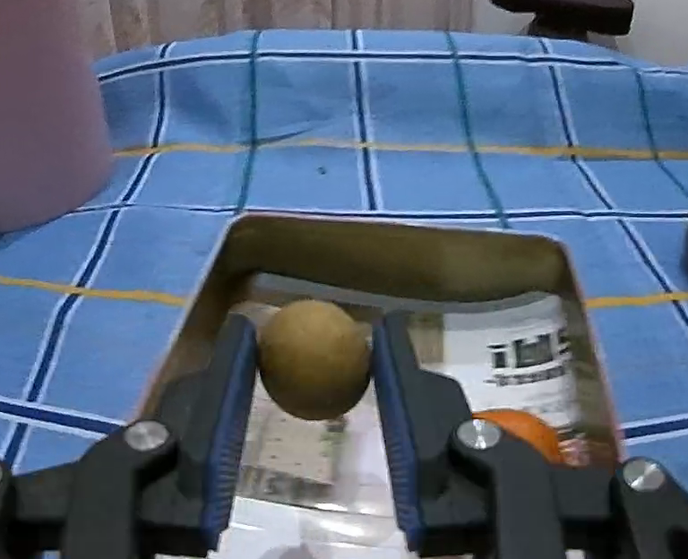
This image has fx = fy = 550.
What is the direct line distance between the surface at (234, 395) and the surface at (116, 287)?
Around 19.0 cm.

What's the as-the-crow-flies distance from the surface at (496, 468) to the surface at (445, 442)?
Around 1.0 cm.

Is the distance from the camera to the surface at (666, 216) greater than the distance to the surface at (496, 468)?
Yes.

